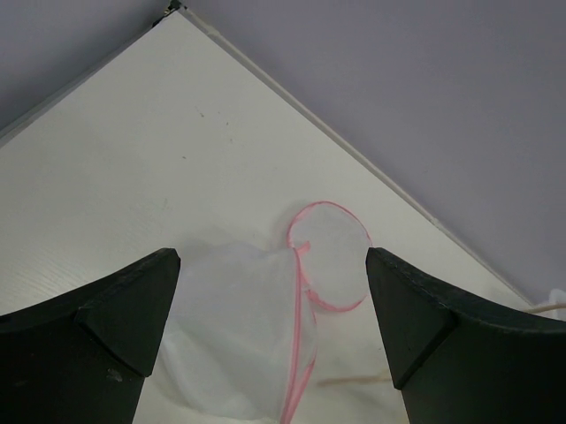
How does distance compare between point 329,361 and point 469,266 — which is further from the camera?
point 469,266

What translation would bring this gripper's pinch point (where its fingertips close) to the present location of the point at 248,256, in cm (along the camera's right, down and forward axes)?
(-3.4, 2.7, 23.1)

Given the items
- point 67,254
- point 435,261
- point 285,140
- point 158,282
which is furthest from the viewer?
point 435,261

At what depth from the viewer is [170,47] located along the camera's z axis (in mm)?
502

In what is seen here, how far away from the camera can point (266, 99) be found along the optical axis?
56.0cm

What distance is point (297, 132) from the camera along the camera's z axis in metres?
0.568

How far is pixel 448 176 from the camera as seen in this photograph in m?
0.604

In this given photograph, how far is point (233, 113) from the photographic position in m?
0.517

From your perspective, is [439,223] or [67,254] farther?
[439,223]

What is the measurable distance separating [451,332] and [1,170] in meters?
0.428

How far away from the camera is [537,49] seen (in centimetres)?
41.0

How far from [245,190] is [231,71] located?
0.675 ft

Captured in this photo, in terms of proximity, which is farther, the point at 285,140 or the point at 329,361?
the point at 285,140

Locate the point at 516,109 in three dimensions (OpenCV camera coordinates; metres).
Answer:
(0.318, -0.148, 0.471)

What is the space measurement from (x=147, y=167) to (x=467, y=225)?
58.7 centimetres

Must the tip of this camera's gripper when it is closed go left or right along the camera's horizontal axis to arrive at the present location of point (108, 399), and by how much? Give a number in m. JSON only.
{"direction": "left", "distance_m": 0.042}

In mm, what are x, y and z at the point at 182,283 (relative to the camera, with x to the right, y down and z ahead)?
(-106, 68, 356)

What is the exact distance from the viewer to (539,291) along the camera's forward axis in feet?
2.375

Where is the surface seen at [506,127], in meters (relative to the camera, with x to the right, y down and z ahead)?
(0.320, -0.130, 0.496)

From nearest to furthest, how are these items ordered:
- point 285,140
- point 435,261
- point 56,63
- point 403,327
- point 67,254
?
point 403,327
point 67,254
point 56,63
point 285,140
point 435,261

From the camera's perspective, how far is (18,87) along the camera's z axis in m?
0.388

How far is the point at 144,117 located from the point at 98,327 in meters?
0.411

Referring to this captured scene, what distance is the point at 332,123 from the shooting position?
62.4cm

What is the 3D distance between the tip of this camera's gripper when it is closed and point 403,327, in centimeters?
6.3

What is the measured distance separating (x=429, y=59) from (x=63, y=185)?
0.485 m

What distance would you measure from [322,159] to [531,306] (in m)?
0.585

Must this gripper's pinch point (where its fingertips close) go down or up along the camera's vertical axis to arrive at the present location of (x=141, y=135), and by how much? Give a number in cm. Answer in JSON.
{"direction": "up", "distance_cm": 11.9}
